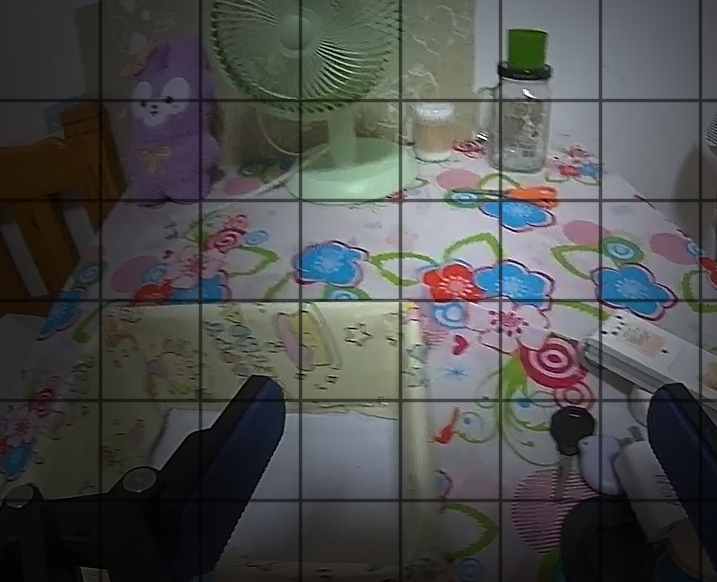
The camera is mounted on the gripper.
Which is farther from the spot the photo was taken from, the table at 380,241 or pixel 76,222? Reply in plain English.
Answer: Between the table at 380,241 and pixel 76,222, the more distant from the lens is pixel 76,222.
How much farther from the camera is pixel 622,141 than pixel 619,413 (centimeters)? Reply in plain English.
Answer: The depth of pixel 622,141 minus the depth of pixel 619,413 comes out to 43.6 centimeters.
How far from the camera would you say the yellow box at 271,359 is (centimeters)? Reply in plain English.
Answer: The yellow box at 271,359 lies at roughly 29.0 centimeters from the camera.
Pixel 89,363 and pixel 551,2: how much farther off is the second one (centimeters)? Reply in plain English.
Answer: The extra depth of pixel 551,2 over pixel 89,363 is 33.0 centimeters.
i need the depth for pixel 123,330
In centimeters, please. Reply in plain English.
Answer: Measured from the camera, pixel 123,330 is 28.1 centimeters away.
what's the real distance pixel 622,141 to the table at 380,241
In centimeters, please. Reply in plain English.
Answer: Between pixel 622,141 and the table at 380,241, the distance is 53.7 centimeters.
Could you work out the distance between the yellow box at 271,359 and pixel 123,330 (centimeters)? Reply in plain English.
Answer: The segment joining the yellow box at 271,359 and pixel 123,330 has a length of 9.9 centimeters.
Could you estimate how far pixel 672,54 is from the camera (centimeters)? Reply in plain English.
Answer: Pixel 672,54 is at a depth of 61.9 centimeters.
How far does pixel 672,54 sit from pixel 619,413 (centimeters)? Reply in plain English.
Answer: Between pixel 619,413 and pixel 672,54, the distance is 69.2 centimeters.
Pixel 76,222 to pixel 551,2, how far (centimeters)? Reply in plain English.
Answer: distance from pixel 76,222 to pixel 551,2 is roughly 84.5 centimeters
